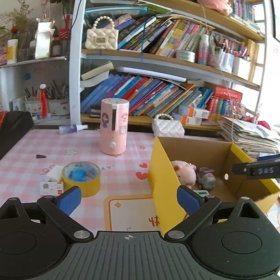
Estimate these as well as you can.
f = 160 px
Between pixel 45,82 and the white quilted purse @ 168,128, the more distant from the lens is pixel 45,82.
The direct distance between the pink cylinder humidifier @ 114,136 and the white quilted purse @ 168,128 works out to 26.0 centimeters.
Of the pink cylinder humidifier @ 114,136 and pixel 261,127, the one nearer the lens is the pink cylinder humidifier @ 114,136.
